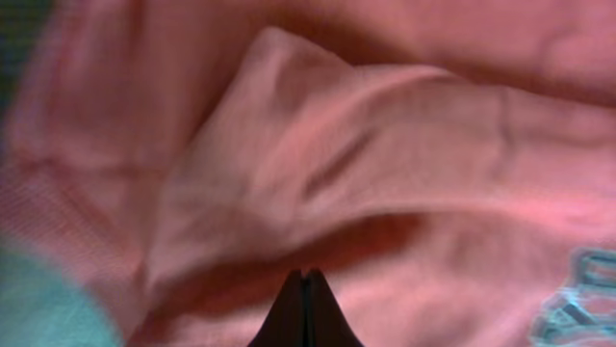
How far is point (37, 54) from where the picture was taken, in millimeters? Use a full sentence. The depth of point (37, 54) is 81 mm.
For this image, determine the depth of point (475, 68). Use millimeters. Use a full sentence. The camera is separated from point (475, 68) by 109 mm.
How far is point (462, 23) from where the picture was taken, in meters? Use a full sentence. Point (462, 23) lies at roughly 0.103 m from the camera.
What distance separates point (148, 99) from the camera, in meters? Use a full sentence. Relative to the camera, point (148, 99) sits at a depth of 0.090 m.
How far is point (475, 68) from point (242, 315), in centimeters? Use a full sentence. The 3D distance between point (475, 68) and point (242, 315) comes to 12.1 cm.
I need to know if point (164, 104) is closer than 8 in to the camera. Yes.
